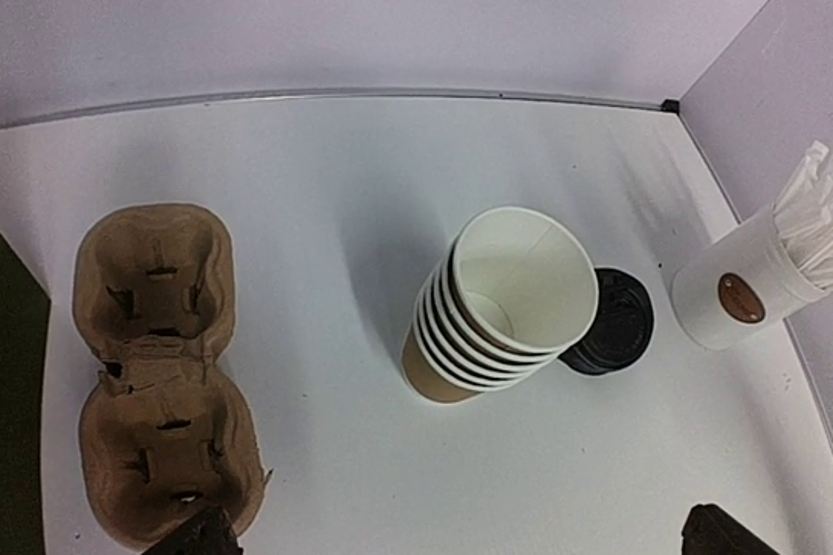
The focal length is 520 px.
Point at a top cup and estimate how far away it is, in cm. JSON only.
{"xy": [525, 280], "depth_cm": 32.8}
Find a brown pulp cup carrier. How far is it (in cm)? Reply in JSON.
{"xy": [167, 428], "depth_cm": 28.3}
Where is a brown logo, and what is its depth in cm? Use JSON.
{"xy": [739, 298], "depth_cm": 44.5}
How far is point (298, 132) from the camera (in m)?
0.465
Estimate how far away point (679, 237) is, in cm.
58.1
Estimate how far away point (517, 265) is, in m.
0.329
